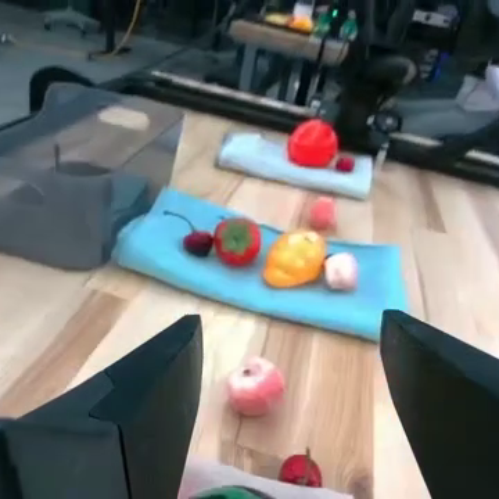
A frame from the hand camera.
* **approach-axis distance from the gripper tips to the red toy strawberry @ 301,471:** 7.4 cm
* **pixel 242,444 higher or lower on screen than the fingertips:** lower
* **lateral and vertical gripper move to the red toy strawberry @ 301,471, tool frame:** 1.6 cm to the right, 12.1 cm down
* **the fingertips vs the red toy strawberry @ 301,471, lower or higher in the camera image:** higher
